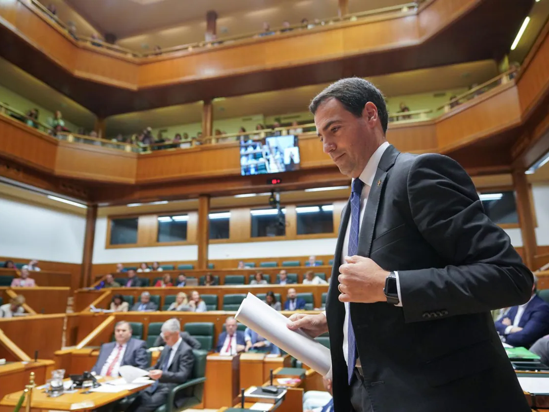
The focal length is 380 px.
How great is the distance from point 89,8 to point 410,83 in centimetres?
859

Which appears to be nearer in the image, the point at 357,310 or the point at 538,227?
the point at 357,310

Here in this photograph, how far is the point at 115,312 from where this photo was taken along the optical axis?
5596 millimetres

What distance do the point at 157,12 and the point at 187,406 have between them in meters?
10.3

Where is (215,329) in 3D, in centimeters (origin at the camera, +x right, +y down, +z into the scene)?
(-74, 154, 477)

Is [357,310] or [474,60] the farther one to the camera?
[474,60]

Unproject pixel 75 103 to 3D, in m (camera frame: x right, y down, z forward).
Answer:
(-5.47, -2.83, 10.58)

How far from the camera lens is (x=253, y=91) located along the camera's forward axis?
947cm

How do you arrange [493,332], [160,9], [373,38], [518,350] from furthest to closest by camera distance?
[160,9], [373,38], [518,350], [493,332]

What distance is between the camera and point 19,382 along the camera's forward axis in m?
3.75

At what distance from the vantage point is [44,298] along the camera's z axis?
6.38 m

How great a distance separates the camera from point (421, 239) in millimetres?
716

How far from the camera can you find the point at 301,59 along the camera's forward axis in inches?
327

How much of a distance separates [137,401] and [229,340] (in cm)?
156

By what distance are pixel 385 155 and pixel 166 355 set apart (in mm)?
3120

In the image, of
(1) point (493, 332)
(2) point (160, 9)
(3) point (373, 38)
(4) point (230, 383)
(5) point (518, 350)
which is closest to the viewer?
(1) point (493, 332)

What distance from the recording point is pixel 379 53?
786cm

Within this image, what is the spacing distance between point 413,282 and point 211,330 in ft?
14.2

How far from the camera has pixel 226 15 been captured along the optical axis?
34.3ft

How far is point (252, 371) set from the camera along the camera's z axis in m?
3.69

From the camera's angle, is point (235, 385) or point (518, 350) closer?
point (518, 350)

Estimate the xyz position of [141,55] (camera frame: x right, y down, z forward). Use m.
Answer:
(-3.40, -3.86, 9.83)

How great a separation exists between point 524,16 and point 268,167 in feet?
17.9
